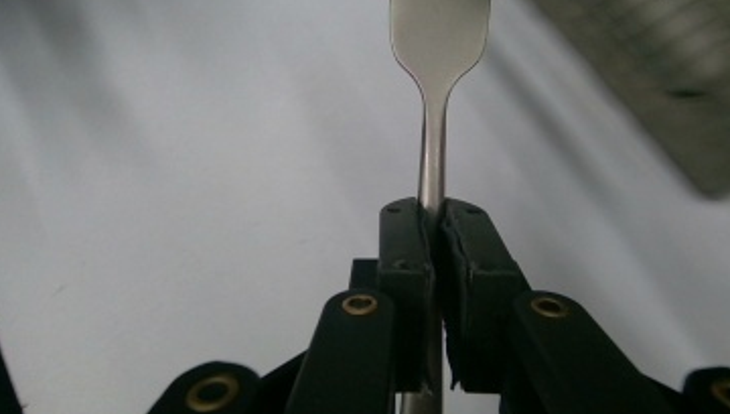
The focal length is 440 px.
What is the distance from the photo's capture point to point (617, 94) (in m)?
0.17

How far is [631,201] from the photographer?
165 millimetres

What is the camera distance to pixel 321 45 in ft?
0.66

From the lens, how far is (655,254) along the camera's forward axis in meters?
0.16

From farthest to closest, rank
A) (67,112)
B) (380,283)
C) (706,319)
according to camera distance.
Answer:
(67,112)
(706,319)
(380,283)

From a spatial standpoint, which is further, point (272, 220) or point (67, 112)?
point (67, 112)

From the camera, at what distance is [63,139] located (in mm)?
211

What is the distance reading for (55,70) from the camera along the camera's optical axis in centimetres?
22.1

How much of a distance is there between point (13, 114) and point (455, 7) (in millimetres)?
233

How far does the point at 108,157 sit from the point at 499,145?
6.89 inches

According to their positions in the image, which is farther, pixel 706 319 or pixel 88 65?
pixel 88 65

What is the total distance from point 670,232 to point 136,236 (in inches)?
8.55

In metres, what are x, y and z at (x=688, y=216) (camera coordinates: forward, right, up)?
(0.161, 0.123, -0.003)

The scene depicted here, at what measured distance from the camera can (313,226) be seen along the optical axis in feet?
0.60

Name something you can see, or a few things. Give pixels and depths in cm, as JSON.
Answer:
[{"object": "fork", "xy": [439, 49], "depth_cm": 8.2}]

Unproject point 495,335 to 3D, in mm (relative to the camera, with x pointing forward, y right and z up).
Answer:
(70, 21, -21)

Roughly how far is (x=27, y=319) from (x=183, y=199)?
0.275 feet

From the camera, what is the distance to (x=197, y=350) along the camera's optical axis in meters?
0.18
